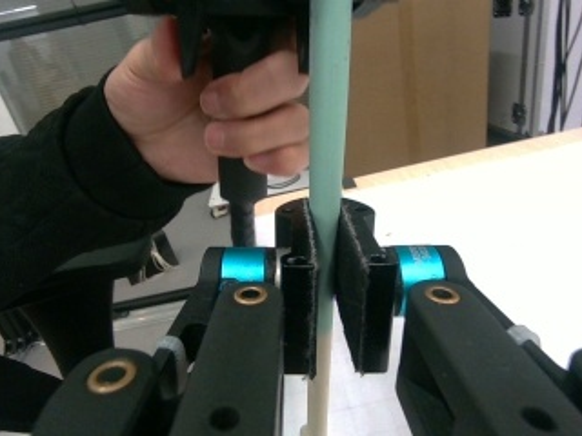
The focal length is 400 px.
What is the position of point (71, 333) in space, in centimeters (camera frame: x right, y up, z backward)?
(-23.2, -12.2, -41.0)

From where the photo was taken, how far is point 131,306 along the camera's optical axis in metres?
1.441

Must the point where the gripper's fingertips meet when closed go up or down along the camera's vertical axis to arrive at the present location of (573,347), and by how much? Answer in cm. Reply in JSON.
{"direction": "down", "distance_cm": 7.8}

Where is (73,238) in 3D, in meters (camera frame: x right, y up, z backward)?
(-0.151, -0.015, -0.270)

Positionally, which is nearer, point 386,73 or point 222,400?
point 222,400

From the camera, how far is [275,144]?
0.643 feet

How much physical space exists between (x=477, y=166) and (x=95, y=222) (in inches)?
18.95

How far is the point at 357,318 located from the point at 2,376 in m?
0.374

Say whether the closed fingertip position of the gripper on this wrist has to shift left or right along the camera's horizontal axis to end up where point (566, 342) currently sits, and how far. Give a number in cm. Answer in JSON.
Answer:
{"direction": "right", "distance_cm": 17.6}

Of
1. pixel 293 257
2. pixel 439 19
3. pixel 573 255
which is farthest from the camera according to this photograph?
pixel 439 19

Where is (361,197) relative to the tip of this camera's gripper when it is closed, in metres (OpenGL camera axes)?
(0.086, 0.034, -0.411)

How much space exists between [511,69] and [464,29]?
18.34 inches

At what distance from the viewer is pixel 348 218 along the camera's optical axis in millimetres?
97

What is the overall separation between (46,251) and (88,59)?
1905 mm

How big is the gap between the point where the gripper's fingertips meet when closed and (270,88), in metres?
0.091

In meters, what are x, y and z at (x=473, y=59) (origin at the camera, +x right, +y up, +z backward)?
(0.809, 0.706, -1.762)

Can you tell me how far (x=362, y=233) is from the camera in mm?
91

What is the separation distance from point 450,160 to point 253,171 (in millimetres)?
473

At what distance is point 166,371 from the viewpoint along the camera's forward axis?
6.1 cm

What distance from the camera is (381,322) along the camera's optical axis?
82 millimetres

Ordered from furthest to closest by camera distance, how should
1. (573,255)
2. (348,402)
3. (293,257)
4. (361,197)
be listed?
(361,197) > (573,255) > (348,402) > (293,257)

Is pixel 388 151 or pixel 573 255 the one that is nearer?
pixel 573 255

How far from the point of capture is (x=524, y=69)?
6.314 ft

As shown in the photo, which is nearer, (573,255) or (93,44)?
(573,255)

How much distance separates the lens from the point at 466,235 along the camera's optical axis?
398 millimetres

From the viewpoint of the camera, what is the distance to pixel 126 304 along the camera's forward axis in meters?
1.445

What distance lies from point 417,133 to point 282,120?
1.819 metres
